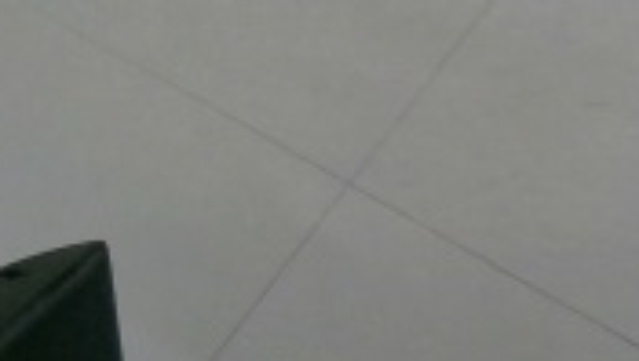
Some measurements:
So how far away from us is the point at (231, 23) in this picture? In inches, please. approximately 9.2 inches
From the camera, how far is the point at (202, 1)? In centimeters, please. approximately 23.8 centimeters
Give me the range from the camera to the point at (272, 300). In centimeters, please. approximately 18.9 centimeters
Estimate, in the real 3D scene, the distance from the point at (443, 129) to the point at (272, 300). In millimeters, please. approximately 62 millimeters
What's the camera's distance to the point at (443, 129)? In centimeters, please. approximately 20.5 centimeters
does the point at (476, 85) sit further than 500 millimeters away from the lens no
